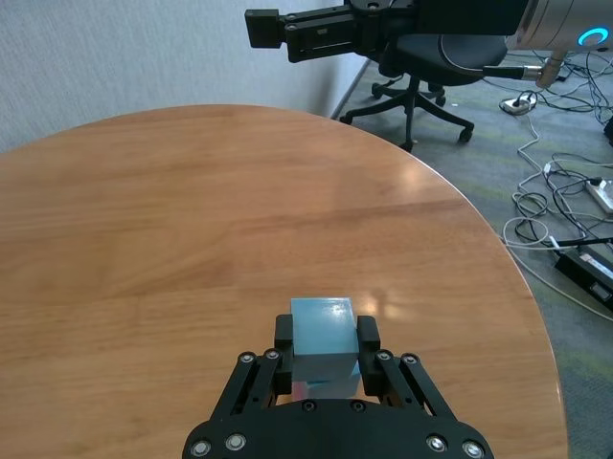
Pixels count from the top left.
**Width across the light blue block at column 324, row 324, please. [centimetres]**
Approx. 2.9 cm

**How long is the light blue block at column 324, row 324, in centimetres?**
Approx. 4.0 cm

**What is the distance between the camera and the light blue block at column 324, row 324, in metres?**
Approx. 0.178 m

